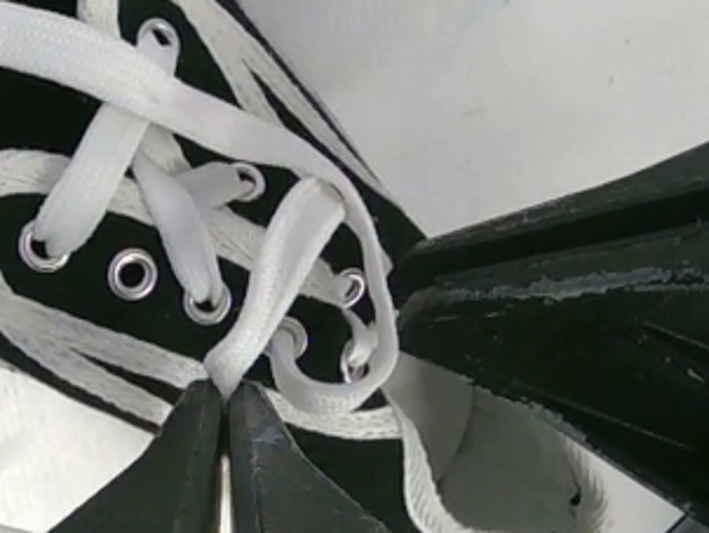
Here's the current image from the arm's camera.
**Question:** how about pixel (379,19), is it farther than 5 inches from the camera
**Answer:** yes

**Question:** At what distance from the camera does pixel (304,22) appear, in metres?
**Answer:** Close to 0.244 metres.

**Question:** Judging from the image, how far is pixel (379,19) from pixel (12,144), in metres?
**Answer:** Approximately 0.145 metres.

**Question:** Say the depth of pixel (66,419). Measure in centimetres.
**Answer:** I'd estimate 21.5 centimetres.

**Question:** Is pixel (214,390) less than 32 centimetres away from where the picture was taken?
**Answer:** yes

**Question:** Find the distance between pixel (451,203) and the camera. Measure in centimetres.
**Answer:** Approximately 30.8 centimetres.

